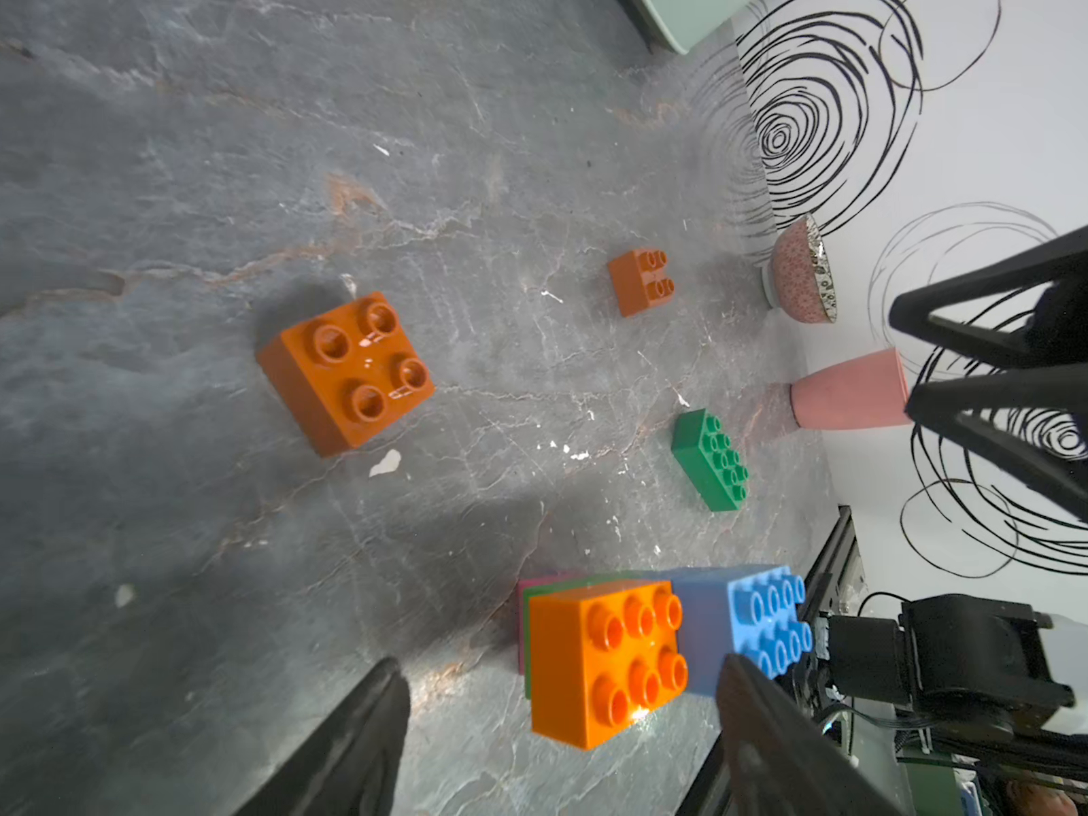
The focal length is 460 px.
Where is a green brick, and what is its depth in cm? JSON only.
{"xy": [708, 457], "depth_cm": 28.4}
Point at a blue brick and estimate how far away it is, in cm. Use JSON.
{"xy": [739, 602], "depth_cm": 14.2}
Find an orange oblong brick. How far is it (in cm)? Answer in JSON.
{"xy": [608, 661], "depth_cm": 11.8}
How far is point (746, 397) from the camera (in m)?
0.416
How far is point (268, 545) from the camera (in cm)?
11.5
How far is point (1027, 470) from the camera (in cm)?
16.5
